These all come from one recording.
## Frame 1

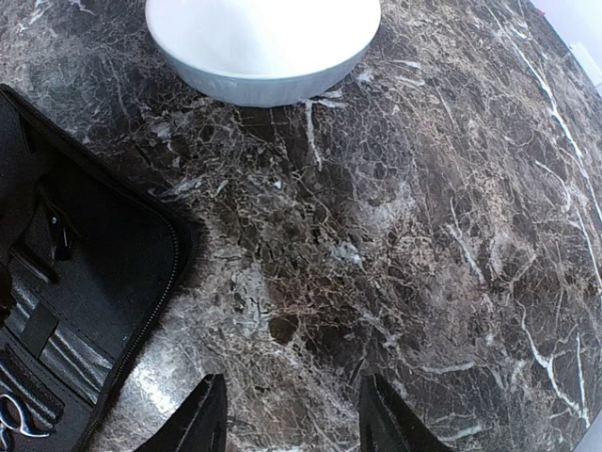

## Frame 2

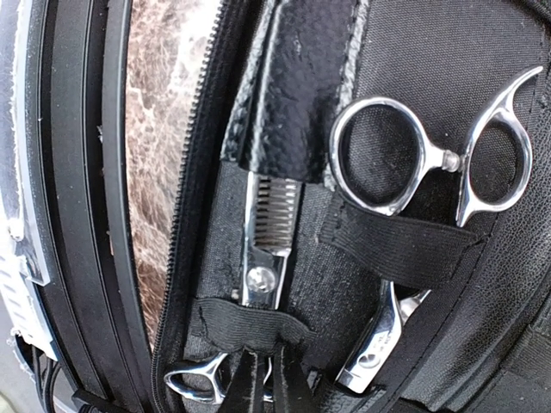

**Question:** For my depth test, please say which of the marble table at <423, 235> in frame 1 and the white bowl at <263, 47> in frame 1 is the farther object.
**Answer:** The marble table

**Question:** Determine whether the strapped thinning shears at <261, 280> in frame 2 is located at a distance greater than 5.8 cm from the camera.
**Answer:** Yes

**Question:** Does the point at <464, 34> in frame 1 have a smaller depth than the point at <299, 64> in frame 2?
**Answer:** No

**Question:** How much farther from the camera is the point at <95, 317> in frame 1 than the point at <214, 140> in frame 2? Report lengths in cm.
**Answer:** 6.8 cm

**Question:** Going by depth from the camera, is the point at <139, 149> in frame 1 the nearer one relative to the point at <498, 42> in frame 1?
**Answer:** Yes

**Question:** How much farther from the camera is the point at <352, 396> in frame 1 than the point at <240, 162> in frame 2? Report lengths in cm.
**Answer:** 9.2 cm

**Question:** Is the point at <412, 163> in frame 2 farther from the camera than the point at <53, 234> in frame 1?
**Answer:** No

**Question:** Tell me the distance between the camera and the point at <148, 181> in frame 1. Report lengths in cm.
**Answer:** ~17.1 cm

